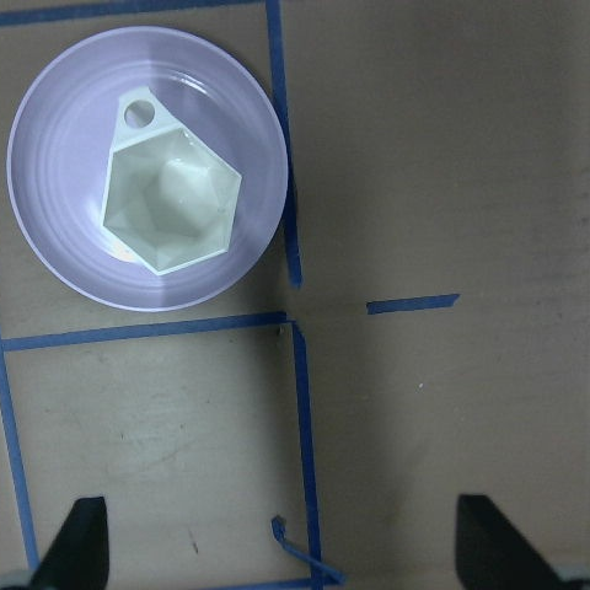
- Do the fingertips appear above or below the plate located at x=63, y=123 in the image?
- below
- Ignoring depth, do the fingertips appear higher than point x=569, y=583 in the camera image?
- yes
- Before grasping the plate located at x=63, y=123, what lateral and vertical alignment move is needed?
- left by 14.2 centimeters, up by 15.7 centimeters
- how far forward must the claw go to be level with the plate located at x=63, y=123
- roughly 27.3 centimeters
